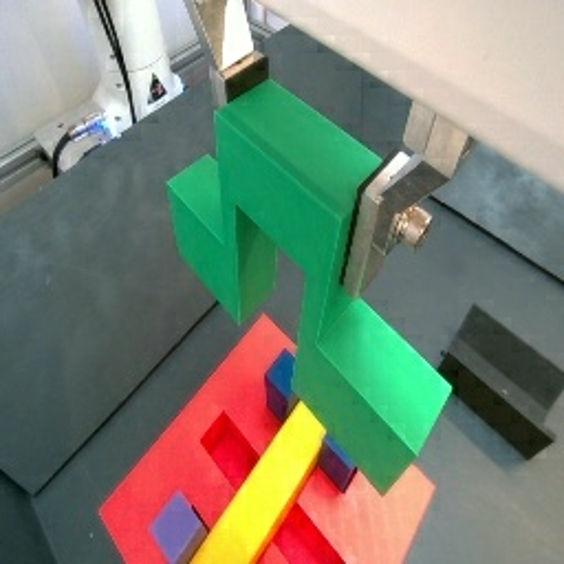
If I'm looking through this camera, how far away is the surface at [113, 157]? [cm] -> 41.9 centimeters
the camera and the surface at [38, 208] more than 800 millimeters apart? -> no
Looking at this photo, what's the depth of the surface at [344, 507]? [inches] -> 12.7 inches
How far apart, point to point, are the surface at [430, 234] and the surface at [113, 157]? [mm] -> 477 millimeters
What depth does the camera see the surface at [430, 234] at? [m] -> 0.562 meters
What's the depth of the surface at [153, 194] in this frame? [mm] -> 446 millimeters
